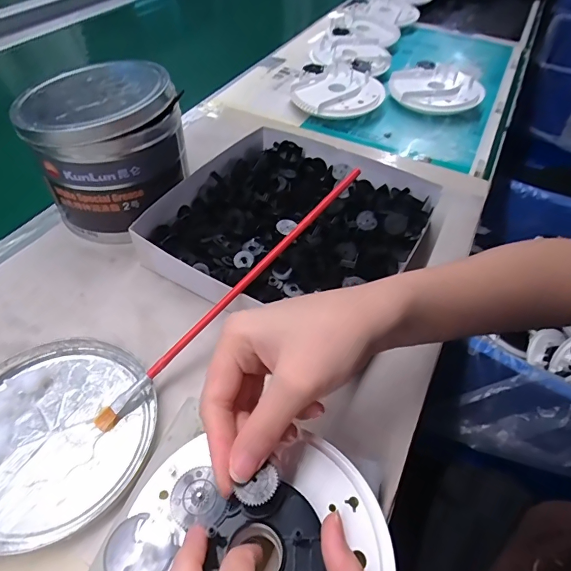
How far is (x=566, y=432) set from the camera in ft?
1.517

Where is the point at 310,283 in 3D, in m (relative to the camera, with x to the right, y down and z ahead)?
(0.021, -0.002, 0.340)

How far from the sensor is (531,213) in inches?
28.84

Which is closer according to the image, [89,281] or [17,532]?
[17,532]

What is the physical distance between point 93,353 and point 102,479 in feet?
0.296

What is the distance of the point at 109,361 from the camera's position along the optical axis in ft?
0.955

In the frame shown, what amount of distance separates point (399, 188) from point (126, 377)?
0.987 feet

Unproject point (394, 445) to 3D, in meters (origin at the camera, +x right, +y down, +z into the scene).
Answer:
(0.071, 0.105, 0.264)

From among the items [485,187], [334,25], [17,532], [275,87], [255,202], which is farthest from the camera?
[334,25]

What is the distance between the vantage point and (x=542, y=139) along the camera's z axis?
1245 mm

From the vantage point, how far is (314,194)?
1.309 feet

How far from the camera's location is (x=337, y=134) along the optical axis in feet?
1.663

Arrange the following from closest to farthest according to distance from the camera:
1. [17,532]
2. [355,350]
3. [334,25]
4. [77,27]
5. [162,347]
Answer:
[355,350]
[17,532]
[162,347]
[334,25]
[77,27]

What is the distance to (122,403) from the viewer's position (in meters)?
0.262

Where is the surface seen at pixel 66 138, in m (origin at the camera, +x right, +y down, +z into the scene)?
(-0.159, -0.107, 0.293)

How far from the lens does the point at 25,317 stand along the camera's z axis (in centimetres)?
31.2

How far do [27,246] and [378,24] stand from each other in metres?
0.661

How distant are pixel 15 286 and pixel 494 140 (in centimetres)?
56.1

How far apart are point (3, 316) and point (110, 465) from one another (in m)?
0.156

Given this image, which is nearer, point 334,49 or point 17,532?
point 17,532

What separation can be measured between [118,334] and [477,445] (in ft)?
1.534

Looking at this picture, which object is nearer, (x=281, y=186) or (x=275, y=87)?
(x=281, y=186)

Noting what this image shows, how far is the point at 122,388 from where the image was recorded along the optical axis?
0.915 feet
